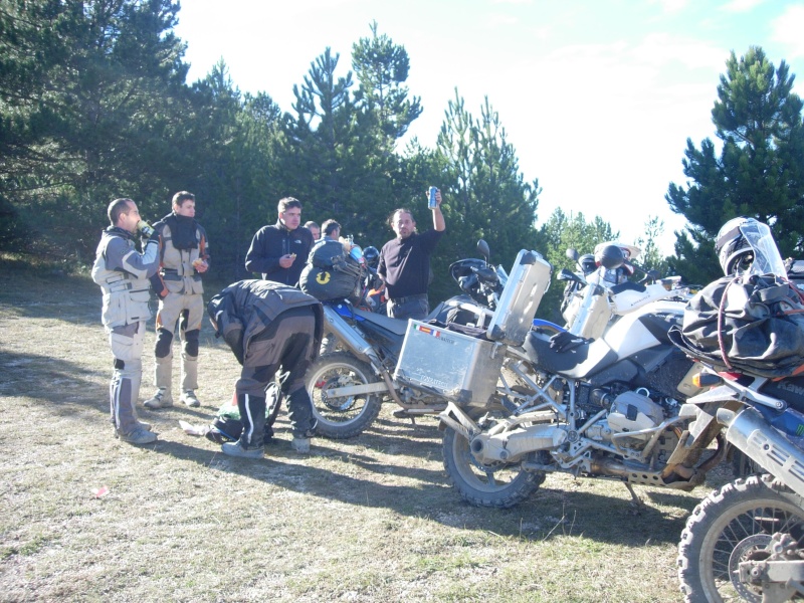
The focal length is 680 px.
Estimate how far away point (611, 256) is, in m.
5.14
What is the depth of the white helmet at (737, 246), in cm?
302.9
